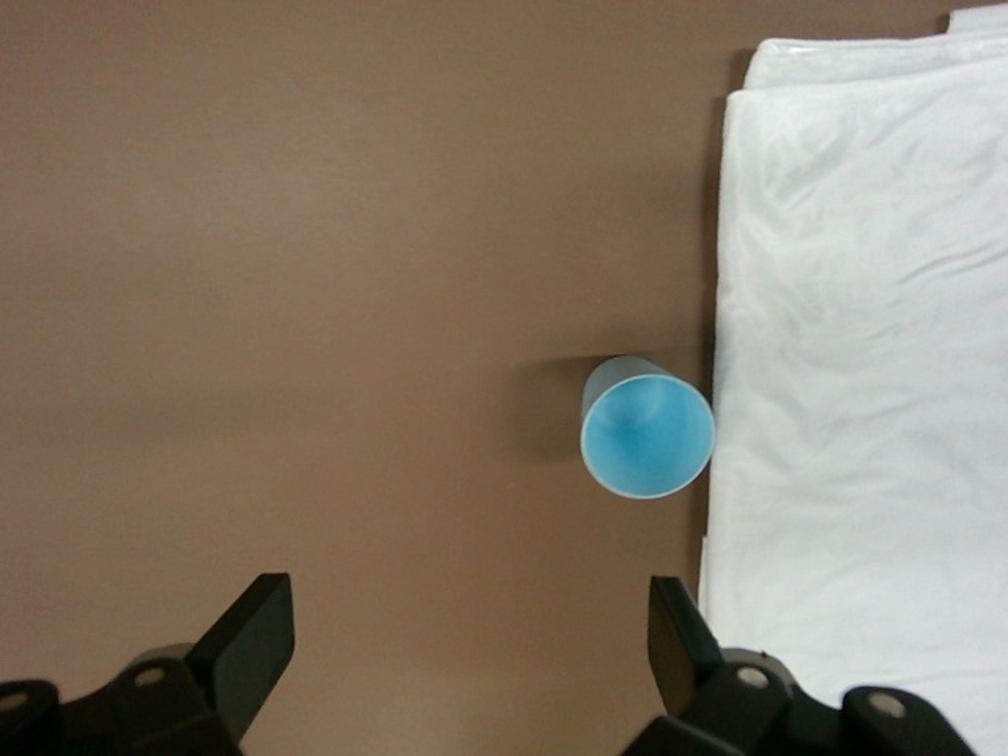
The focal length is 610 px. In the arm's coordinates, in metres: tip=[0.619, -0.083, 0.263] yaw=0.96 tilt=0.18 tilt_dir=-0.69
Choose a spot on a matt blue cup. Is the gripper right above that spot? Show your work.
Matt blue cup: pixel (646, 421)
Going straight down, the gripper lands at: (499, 371)
Error right in the image ≈ 0.102 m
Error up in the image ≈ -0.035 m
Image right, in the arm's axes = (cos(yaw), sin(yaw)) = (cos(0.96), sin(0.96)) = (0.574, 0.819)
Image up, in the arm's axes = (-sin(yaw), cos(yaw)) = (-0.819, 0.574)
Move = error right * image right + error up * image up = 0.102 * (0.574, 0.819) + (-0.035) * (-0.819, 0.574) = (0.087, 0.063) m
Goal = tip + move = (0.619, -0.083) + (0.087, 0.063) = (0.706, -0.020) m
Length of the move = sqrt(0.087^2 + 0.063^2) = 0.107 m
Lined up (within 0.02 m)? 0.107 >= 0.02, so no
